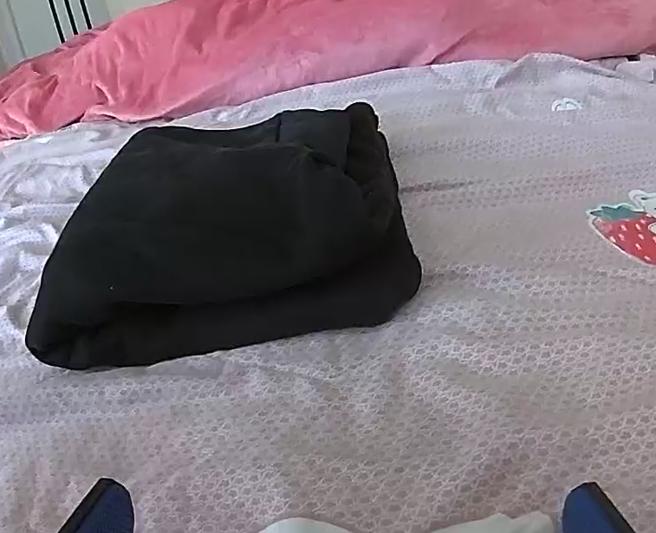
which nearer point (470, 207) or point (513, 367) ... Point (513, 367).
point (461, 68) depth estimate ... 21 inches.
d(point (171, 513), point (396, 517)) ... 3 inches.
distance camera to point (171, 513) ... 7 inches.
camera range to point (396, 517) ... 6 inches.
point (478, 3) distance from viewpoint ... 21 inches.
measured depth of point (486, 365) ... 8 inches.
